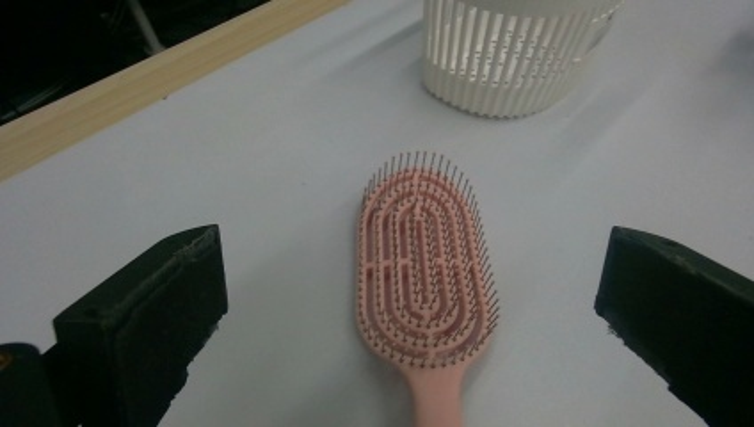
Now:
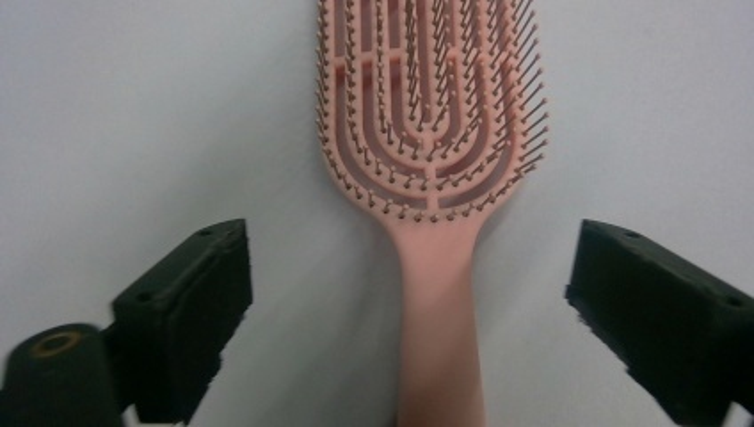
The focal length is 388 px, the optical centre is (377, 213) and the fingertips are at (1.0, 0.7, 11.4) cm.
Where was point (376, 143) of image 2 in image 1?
[393, 316]
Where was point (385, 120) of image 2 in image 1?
[399, 302]
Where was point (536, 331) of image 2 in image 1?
out of view
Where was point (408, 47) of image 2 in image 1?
[412, 258]
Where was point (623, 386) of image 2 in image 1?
out of view
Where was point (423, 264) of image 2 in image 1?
[427, 394]
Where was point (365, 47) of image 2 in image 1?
[386, 257]
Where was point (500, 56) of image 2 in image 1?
[469, 263]
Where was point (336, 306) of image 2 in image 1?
out of view
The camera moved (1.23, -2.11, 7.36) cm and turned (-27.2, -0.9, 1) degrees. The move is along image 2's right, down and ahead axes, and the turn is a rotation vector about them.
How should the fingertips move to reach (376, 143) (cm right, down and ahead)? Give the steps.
Same point in image 1: (393, 316)
Lens distortion: small
Corrected for the turn = (393, 316) rotated by (27.2, 0.9, -1) degrees = (399, 128)
Disparity in x = 399 − 376 = 23 px
Pixels from centre = 399 − 377 = 22 px
Depth = (focal length × move right − pixels from centre × move ahead) ÷ disparity = (388 × 1.23 − 22 × 7.36) ÷ 23 = (477.24 − 161.92) ÷ 23 = 315.32 ÷ 23 = 13.7 cm
Right of the camera = (x − centre x) × depth ÷ focal length = (376 − 377) × 13.7 ÷ 388 = 0.0 cm
Down from the camera = (y − centre y) × depth ÷ focal length = (143 − 213) × 13.7 ÷ 388 = -2.5 cm
From the fingertips = (right, down, depth) − fingertips = (0.0, -2.5, 13.7) − (1.0, 0.7, 11.4) = (-1.0, -3.2, 2.3) cm
If I closed now, would that point be between the fingertips? no
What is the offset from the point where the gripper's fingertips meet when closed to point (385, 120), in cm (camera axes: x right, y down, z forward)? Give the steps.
Same point in image 1: (399, 302)
Lens distortion: small
Corrected for the turn = (399, 302) rotated by (27.2, 0.9, -1) degrees = (405, 114)
Disparity in x = 405 − 385 = 20 px
Pixels from centre = 405 − 377 = 28 px
Depth = (focal length × move right − pixels from centre × move ahead) ÷ disparity = (388 × 1.23 − 28 × 7.36) ÷ 20 = (477.24 − 206.08) ÷ 20 = 271.16 ÷ 20 = 13.6 cm
Right of the camera = (x − centre x) × depth ÷ focal length = (385 − 377) × 13.6 ÷ 388 = 0.3 cm
Down from the camera = (y − centre y) × depth ÷ focal length = (120 − 213) × 13.6 ÷ 388 = -3.3 cm
From the fingertips = (right, down, depth) − fingertips = (0.3, -3.3, 13.6) − (1.0, 0.7, 11.4) = (-0.7, -4.0, 2.2) cm
If I closed now, would that point be between the fingertips? no
